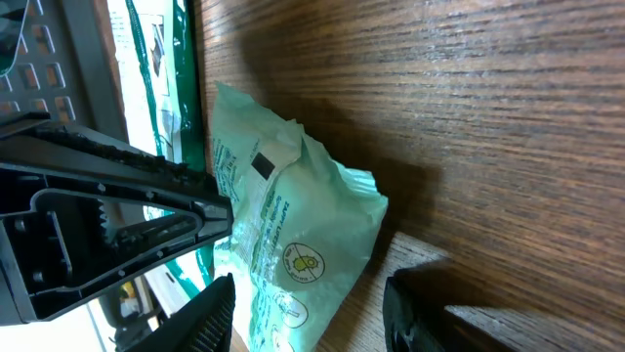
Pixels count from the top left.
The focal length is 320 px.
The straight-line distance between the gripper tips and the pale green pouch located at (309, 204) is 29 millimeters.
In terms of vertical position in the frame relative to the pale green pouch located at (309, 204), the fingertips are further down.
